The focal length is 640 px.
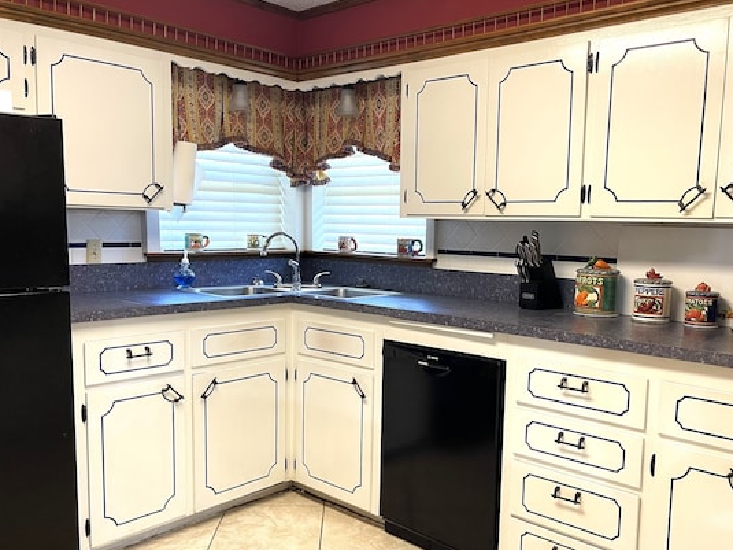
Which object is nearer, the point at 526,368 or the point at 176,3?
the point at 526,368

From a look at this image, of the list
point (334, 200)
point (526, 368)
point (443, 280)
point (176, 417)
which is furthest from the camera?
point (334, 200)

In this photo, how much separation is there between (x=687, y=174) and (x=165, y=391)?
2.12 meters

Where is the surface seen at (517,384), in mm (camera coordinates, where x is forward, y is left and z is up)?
(2254, -536, -390)

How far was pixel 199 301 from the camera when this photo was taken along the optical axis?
2.72 metres

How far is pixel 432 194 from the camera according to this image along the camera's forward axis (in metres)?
2.89

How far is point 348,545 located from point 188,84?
2232 mm

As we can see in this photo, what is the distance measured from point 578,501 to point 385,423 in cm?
87

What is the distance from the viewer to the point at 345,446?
286 centimetres

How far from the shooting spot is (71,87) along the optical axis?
103 inches

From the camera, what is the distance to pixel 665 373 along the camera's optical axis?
6.24ft

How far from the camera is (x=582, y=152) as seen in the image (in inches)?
94.5

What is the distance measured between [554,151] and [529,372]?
2.85 feet

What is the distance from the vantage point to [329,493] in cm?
296

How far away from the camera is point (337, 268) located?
3691mm

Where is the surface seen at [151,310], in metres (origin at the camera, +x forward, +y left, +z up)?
(2.52, 0.83, -0.14)

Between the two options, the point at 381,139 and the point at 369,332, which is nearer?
the point at 369,332

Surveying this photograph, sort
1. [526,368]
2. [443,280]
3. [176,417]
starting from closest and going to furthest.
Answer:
[526,368], [176,417], [443,280]

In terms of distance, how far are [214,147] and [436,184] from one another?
3.87ft

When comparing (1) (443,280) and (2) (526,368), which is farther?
(1) (443,280)

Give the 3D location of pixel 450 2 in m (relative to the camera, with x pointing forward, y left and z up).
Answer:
(2.96, -0.38, 1.24)

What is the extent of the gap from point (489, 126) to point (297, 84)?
1360mm

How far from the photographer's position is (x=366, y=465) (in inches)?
109
